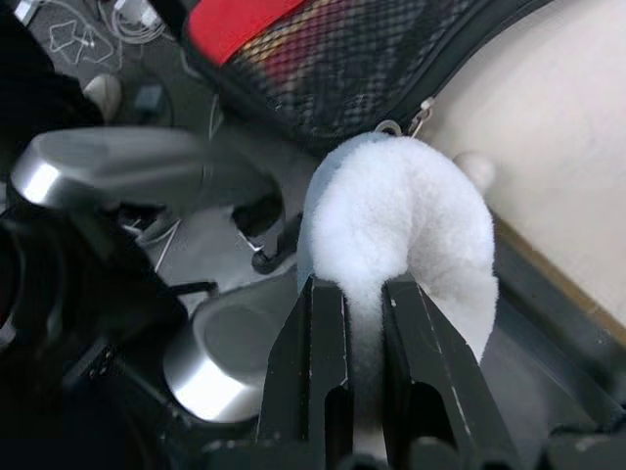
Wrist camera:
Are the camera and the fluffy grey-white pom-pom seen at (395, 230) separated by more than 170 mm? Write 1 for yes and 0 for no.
0
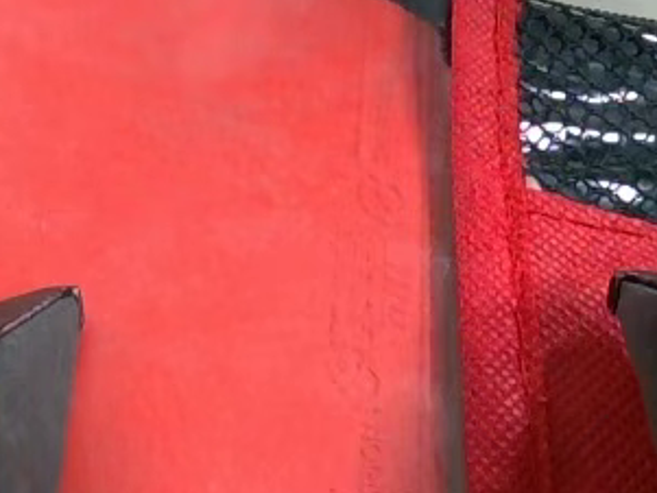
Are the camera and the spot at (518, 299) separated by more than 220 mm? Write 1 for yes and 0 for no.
0
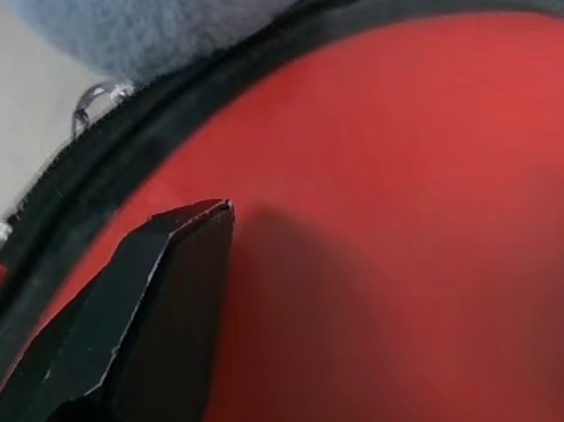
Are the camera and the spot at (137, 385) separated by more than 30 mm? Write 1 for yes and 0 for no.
1
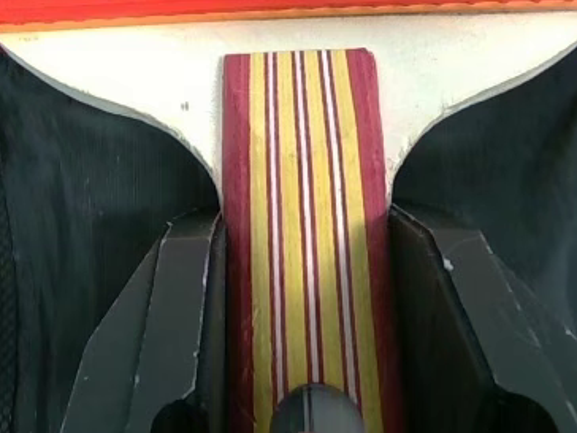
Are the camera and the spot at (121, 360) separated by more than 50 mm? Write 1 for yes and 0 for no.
1
